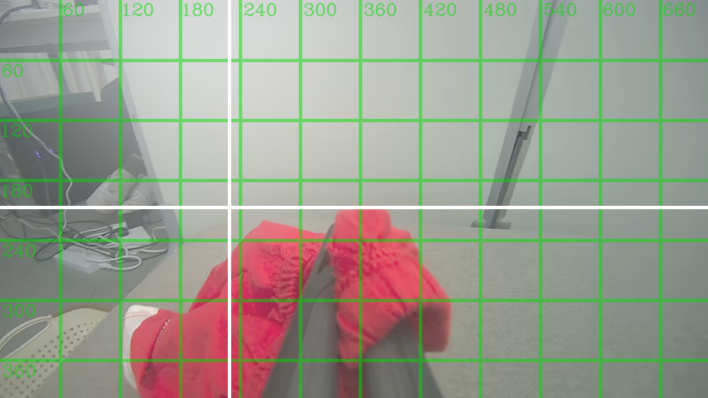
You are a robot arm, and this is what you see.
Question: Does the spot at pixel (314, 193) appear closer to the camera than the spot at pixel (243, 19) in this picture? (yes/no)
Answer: No.

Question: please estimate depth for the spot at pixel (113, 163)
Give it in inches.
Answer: 50.3 inches.

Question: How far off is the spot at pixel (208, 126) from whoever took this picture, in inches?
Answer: 27.7 inches.

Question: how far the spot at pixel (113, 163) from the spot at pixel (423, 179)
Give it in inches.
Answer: 58.0 inches.

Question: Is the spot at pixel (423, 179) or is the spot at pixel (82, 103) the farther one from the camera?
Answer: The spot at pixel (82, 103).

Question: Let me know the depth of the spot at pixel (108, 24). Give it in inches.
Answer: 23.7 inches.

